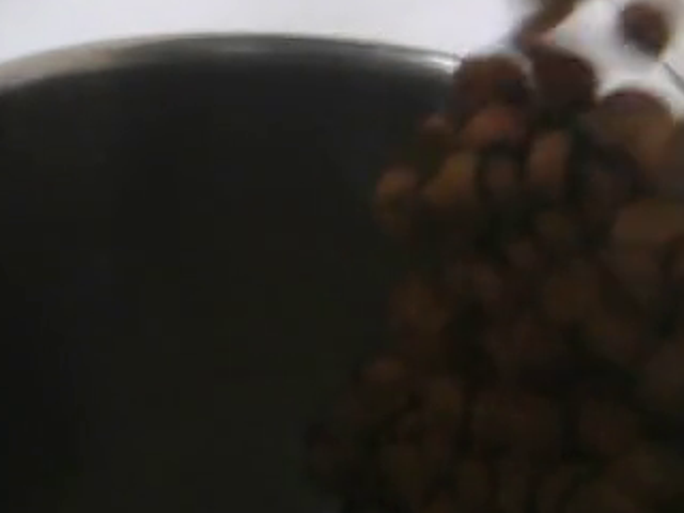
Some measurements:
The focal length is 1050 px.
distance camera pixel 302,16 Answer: 419 mm
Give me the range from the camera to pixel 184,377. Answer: 127 mm
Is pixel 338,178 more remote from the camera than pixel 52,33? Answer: no
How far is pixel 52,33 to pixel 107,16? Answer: 23 mm
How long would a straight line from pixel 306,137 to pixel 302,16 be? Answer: 315 mm
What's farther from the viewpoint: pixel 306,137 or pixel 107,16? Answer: pixel 107,16
